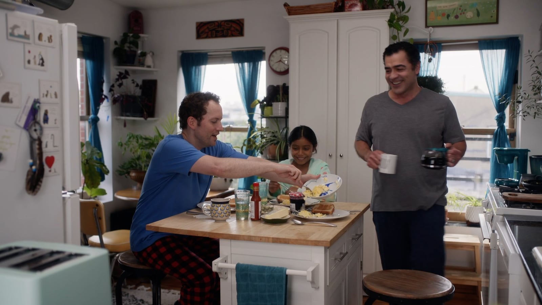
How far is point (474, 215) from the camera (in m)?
3.955
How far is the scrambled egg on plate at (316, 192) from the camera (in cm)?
242.4
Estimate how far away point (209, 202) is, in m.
2.529
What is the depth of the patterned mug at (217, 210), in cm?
221.3
